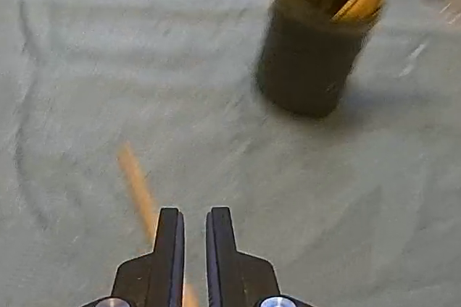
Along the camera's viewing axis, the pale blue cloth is 292 millimetres out.
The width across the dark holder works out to 69 millimetres.
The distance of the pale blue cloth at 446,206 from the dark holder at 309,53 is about 157 millimetres.
